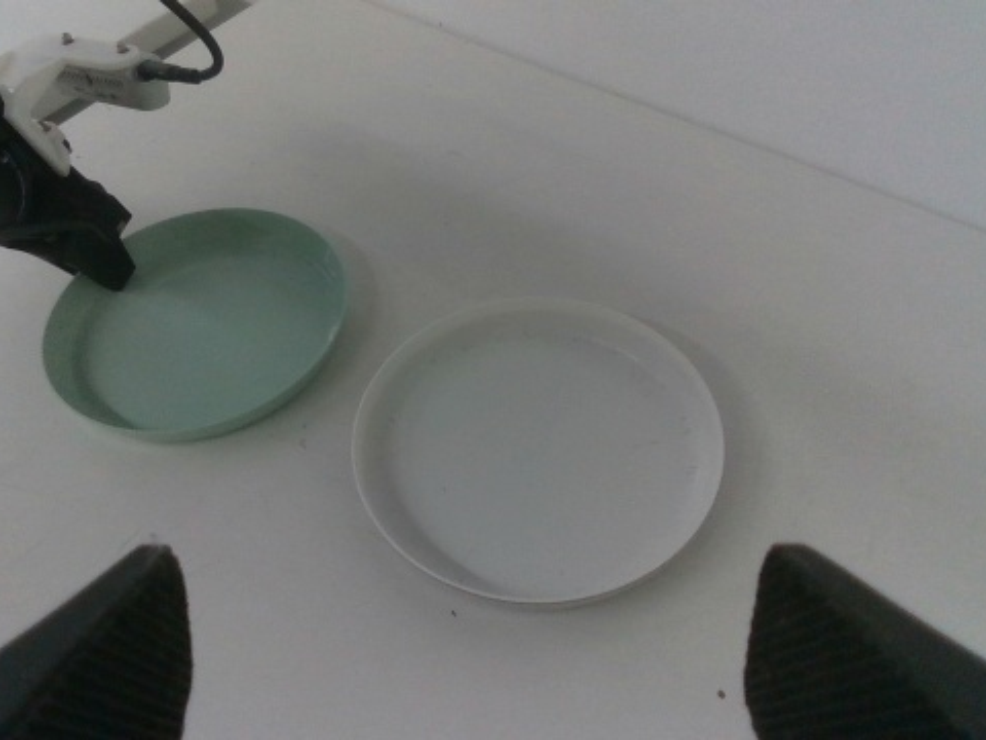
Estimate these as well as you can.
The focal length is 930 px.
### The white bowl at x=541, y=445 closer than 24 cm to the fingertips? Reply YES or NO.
NO.

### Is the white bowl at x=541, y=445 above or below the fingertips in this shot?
Above.

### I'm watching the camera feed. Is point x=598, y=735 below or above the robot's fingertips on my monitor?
Below.

